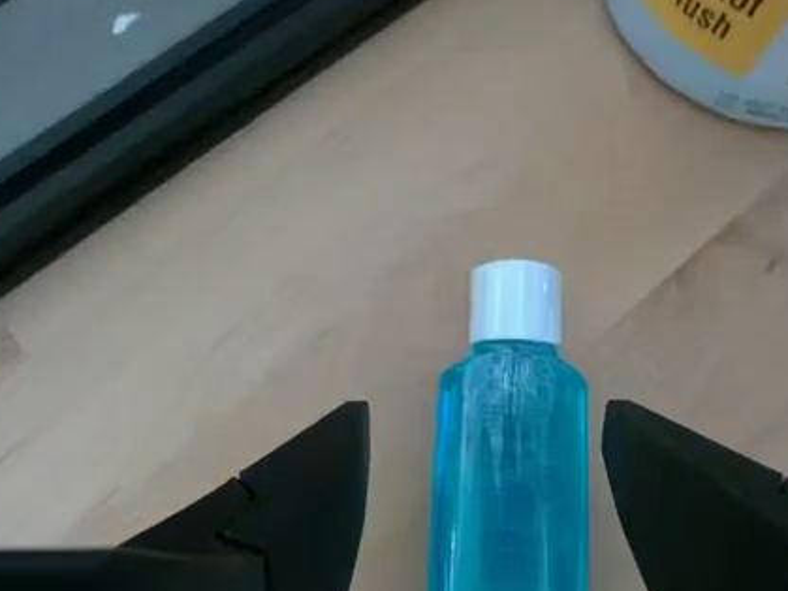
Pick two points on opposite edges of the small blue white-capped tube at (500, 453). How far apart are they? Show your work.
True size ≈ 3.4 cm
Endpoints: (433, 453), (587, 453)
Size in the image = 587 - 433 = 154 px
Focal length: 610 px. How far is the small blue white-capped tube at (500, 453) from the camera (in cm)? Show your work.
Depth = focal length * true size / size in the image = 610 * 3.4 / 154 = 13.5 cm
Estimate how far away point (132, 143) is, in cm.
15.7
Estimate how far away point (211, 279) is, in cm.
16.2
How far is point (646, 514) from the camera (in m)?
0.088
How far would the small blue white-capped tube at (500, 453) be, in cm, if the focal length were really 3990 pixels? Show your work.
Depth = focal length * true size / size in the image = 3990 * 3.4 / 154 = 88.1 cm
